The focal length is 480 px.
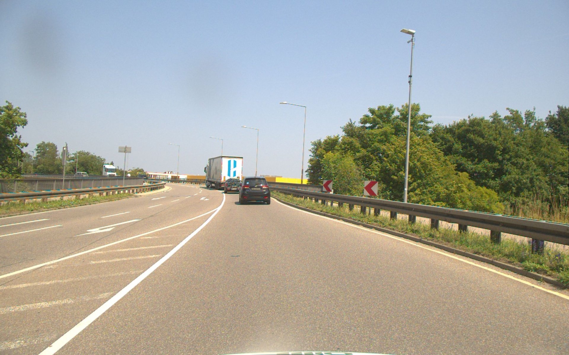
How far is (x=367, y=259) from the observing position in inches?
362

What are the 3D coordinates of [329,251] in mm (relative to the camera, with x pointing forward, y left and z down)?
(10103, -859, 1550)

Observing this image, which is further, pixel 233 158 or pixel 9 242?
pixel 233 158

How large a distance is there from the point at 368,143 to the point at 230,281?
3999 cm

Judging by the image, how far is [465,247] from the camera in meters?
9.94

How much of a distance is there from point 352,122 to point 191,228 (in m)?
32.3

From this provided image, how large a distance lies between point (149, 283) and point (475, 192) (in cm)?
3614

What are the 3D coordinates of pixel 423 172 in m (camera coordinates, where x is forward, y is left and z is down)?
(32.24, -9.03, -0.11)

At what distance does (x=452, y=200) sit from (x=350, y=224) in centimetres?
1933

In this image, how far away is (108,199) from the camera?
30070 millimetres

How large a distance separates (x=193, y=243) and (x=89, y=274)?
3.64 meters

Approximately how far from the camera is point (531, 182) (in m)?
40.2

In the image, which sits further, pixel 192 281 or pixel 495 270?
pixel 495 270

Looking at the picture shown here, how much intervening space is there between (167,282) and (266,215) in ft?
43.2

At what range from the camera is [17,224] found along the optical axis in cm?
1566

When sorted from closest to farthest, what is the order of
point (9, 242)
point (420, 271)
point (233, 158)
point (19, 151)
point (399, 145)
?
point (420, 271) → point (9, 242) → point (19, 151) → point (399, 145) → point (233, 158)

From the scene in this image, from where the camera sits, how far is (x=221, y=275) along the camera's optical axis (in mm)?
7429

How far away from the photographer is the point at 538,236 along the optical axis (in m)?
8.24

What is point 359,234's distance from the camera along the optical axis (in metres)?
13.3

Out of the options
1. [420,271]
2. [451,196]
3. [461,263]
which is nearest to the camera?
[420,271]

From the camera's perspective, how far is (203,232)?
13232 mm

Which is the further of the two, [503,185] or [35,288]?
[503,185]

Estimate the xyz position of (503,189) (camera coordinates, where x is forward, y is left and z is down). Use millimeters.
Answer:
(39758, -17770, 1169)
